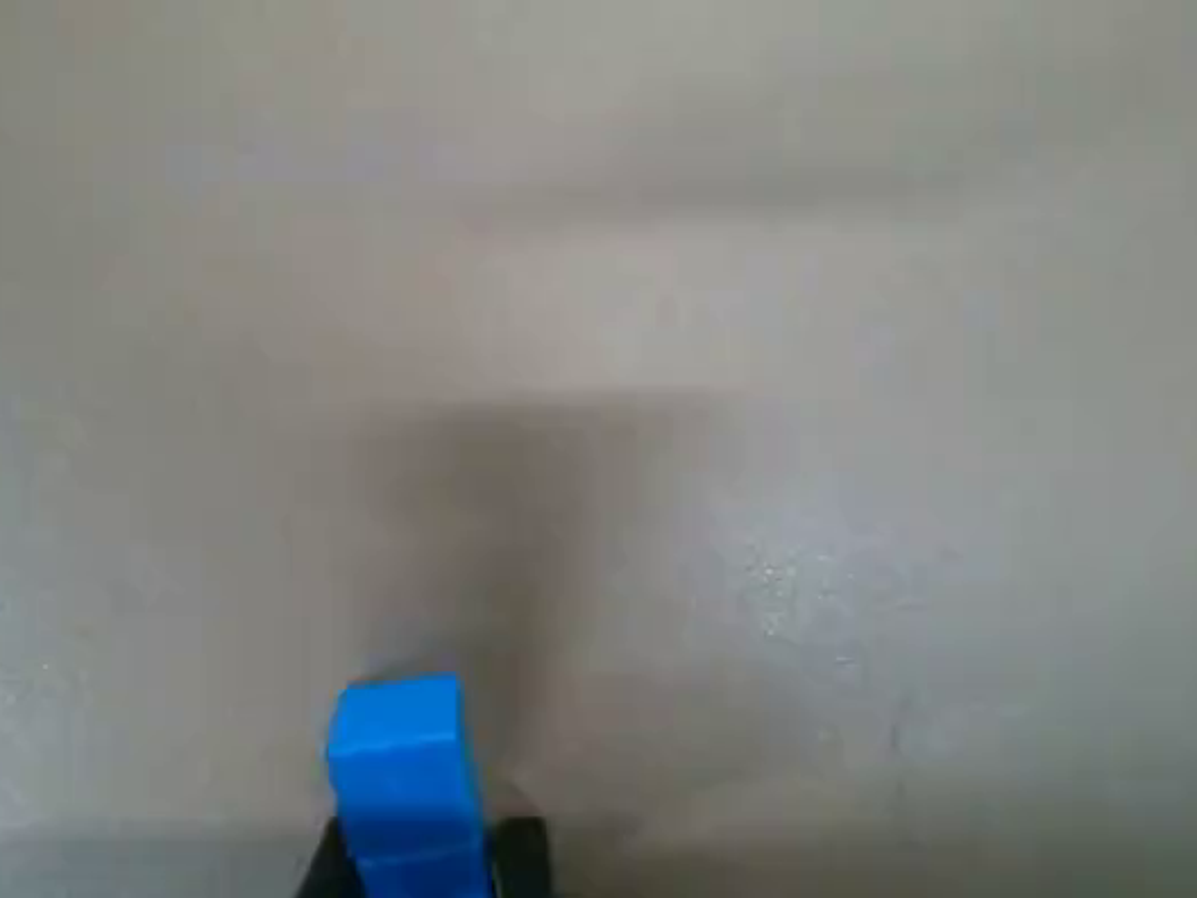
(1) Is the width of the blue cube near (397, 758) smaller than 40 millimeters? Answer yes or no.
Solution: Yes
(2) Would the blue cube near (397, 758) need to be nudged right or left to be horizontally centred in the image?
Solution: Right
